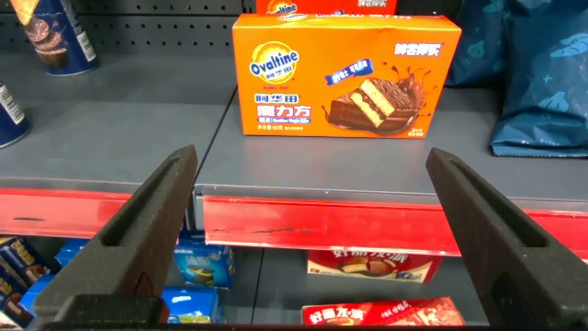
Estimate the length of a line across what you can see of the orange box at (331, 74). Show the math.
Real size: about 18.2 cm
Opposite edges: (237, 73), (445, 77)
Size in pixels = sqrt((445 - 237)^2 + (77 - 73)^2) = 208 px
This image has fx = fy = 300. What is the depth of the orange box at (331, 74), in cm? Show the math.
Distance from the camera = focal length * real size / size in pixels = 300 * 18.2 / 208 = 26.2 cm
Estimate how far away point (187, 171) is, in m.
0.114
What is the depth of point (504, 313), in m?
0.078
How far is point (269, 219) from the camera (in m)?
0.241
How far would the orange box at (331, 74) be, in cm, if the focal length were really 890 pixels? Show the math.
Distance from the camera = focal length * real size / size in pixels = 890 * 18.2 / 208 = 77.9 cm
